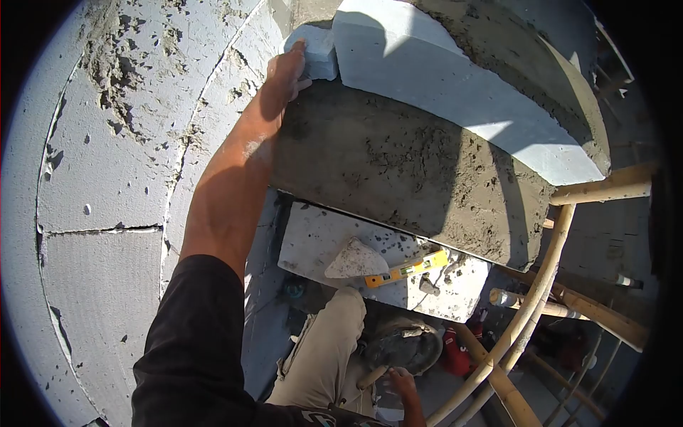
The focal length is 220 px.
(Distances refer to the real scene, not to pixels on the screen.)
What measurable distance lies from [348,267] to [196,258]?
1.177 feet

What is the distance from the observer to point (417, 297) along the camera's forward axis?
556mm

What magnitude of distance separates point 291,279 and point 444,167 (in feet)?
2.334

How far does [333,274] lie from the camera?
1.606 feet

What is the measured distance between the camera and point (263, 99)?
250 millimetres

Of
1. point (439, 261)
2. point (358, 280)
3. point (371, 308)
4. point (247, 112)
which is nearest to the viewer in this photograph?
point (247, 112)

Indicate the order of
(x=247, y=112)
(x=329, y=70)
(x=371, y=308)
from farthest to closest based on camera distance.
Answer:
(x=371, y=308)
(x=329, y=70)
(x=247, y=112)

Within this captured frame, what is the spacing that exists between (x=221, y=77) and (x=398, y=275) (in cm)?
57.8

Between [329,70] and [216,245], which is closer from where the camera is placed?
[216,245]

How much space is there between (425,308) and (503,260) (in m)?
0.260

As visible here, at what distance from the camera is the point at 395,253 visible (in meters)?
0.561

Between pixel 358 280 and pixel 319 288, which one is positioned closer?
pixel 358 280

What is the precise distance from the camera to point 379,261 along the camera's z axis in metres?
0.475

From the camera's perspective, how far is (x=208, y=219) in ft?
0.623

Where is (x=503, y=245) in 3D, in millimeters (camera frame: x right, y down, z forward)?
(387, 49, 380)

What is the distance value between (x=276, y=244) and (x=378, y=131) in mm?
458

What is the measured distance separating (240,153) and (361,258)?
13.49 inches

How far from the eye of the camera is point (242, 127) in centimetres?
23.0

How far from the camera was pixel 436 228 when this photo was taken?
39.6 cm

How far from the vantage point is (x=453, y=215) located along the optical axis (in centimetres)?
39.1

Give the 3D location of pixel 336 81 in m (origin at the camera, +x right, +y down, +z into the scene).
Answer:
(0.009, -0.310, 0.406)

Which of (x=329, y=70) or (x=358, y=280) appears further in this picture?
(x=358, y=280)

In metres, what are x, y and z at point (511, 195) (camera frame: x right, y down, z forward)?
(0.402, -0.062, 0.367)
